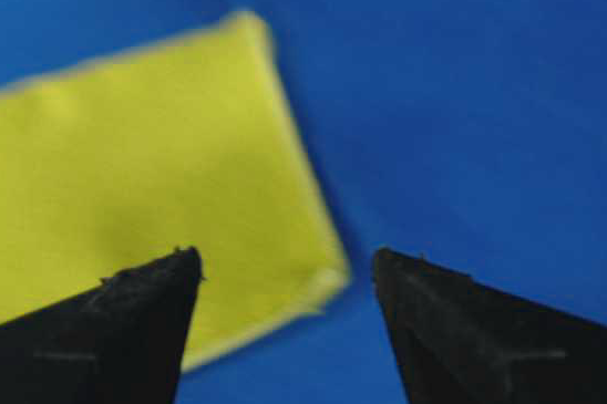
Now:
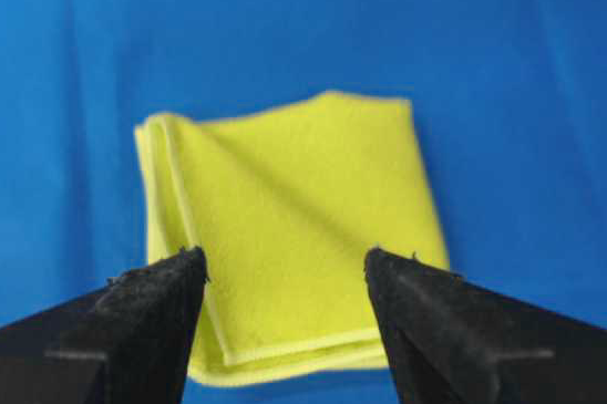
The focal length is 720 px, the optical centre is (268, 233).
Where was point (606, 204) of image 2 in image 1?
[350, 148]
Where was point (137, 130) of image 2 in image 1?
out of view
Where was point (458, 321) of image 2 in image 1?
on the gripper
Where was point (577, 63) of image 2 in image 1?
out of view
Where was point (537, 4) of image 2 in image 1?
out of view
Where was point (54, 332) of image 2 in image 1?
on the gripper
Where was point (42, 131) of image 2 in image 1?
out of view
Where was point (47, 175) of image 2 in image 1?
out of view
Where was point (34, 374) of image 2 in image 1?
on the gripper
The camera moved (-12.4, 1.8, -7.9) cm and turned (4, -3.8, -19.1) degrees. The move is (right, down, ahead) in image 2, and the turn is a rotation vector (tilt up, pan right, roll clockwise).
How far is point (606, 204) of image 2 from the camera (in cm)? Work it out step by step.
In image 1: (350, 148)
Lens distortion: small
Without the rotation = (350, 148) rotated by (-4, 3.8, 19.1) degrees = (413, 237)
Disparity in x = 413 − 606 = -193 px
Pixels from centre = 413 − 268 = 145 px
Depth = (focal length × move right − pixels from centre × move ahead) ÷ disparity = (720 × (-12.4) − 145 × (-7.9)) ÷ (-193) = (-8928 − (-1145.5)) ÷ (-193) = -7782.5 ÷ (-193) = 40.3 cm
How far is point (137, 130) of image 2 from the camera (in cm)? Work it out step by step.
In image 1: out of view, so can't triangulate
Depth ≈ 40.1 cm
